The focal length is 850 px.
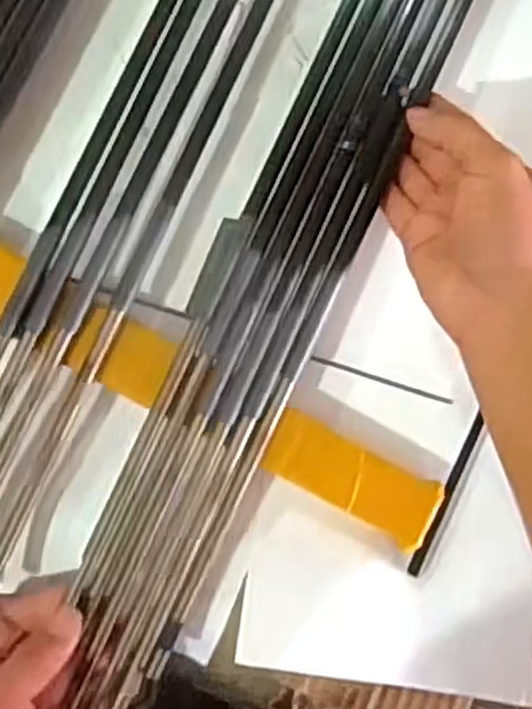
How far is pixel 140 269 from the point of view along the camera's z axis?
48.3 cm

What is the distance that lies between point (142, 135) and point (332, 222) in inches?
4.68

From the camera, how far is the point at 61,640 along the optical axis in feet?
1.477

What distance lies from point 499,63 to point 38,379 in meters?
0.339

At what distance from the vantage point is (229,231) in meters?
0.476

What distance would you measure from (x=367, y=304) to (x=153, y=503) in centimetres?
16.7

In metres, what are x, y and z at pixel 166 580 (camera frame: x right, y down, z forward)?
(-0.052, 0.118, 0.473)

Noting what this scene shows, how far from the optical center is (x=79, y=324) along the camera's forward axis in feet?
1.561

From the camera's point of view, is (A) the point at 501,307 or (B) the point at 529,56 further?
(B) the point at 529,56

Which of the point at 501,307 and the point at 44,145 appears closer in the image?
the point at 501,307

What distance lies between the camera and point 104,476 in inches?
19.59

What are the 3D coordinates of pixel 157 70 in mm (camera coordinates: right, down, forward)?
(-62, -163, 473)

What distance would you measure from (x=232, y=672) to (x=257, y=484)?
0.116 metres

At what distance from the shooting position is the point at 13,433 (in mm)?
477

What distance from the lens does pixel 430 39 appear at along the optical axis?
48.5cm

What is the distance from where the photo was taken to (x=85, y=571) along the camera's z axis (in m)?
0.471

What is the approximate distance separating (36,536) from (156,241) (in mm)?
176

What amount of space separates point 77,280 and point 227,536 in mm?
163

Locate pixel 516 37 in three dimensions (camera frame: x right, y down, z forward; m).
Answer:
(0.161, -0.204, 0.516)

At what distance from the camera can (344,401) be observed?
506 mm
